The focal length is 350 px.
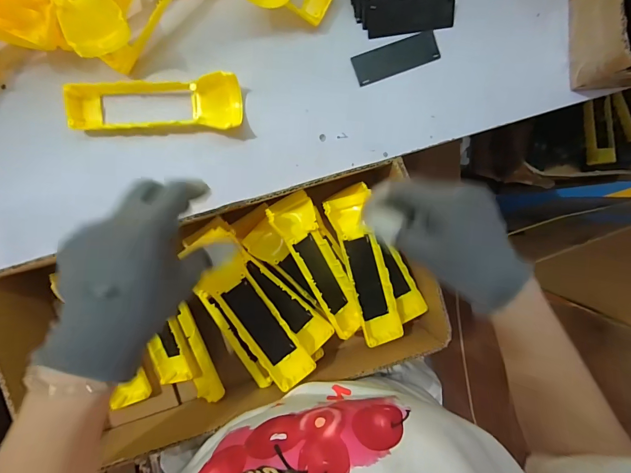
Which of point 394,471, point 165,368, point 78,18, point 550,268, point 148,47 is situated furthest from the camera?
point 550,268

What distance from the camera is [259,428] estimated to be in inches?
10.55

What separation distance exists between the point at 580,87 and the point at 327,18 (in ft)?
0.928

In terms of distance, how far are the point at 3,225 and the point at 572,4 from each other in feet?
2.095

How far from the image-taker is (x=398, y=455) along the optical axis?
23.0 centimetres

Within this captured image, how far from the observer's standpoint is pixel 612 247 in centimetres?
48.8

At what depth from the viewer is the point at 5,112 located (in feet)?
1.182

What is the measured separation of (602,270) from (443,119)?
1.089 ft

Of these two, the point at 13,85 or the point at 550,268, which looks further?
the point at 550,268

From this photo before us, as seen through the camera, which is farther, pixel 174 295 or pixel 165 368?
pixel 165 368

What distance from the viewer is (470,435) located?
0.851 feet

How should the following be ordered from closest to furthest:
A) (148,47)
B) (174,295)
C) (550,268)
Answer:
(174,295)
(148,47)
(550,268)

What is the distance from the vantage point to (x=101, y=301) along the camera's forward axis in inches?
8.51

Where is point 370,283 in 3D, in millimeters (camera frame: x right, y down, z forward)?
(62, 52, 386)

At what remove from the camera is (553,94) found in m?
0.376

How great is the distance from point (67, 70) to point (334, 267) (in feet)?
1.093

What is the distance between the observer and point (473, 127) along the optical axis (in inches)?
14.87

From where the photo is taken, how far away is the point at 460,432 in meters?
0.256

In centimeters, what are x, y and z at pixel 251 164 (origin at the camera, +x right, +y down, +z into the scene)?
(-6.7, -7.6, 37.1)

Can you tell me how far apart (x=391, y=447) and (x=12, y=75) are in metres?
0.475

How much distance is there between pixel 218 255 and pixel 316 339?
0.159 m

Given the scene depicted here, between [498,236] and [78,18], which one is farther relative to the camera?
[78,18]

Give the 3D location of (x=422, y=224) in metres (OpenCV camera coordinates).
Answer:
(0.082, -0.009, 0.263)
